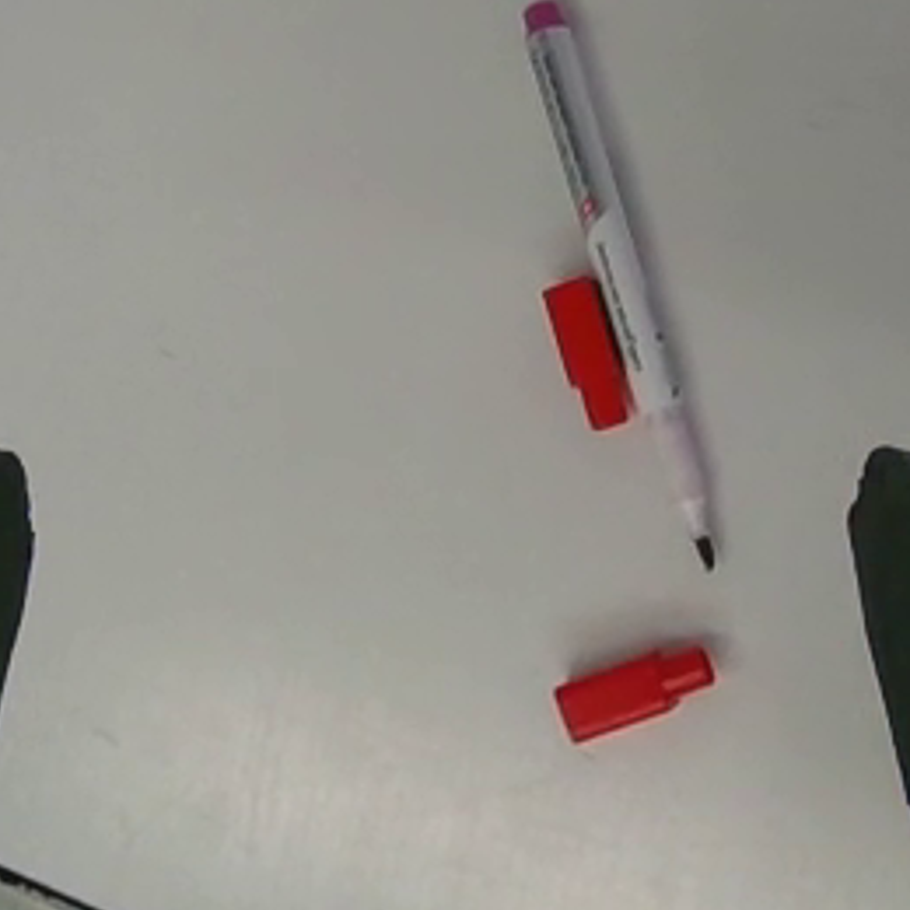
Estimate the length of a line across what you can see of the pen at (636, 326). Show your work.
Real size ≈ 13.6 cm
Edges: (538, 6), (710, 568)
Apparent size = √((710 − 538)² + (568 − 6)²) = 588 px
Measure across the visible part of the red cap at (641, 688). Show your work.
Real size ≈ 3.5 cm
Edges: (561, 717), (712, 663)
Apparent size = √((712 − 561)² + (717 − 663)²) = 160 px
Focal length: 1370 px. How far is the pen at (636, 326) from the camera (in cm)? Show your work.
Depth = focal length × real size / apparent size = 1370 × 13.6 / 588 = 31.7 cm
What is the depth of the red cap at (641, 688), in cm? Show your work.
Depth = focal length × real size / apparent size = 1370 × 3.5 / 160 = 30.0 cm
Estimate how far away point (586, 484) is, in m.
0.31
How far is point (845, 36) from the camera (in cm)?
30.4
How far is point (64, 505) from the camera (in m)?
0.36
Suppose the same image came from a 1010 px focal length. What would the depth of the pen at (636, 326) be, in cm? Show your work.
Depth = focal length × real size / apparent size = 1010 × 13.6 / 588 = 23.4 cm
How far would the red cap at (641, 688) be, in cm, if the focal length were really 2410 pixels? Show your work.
Depth = focal length × real size / apparent size = 2410 × 3.5 / 160 = 52.7 cm
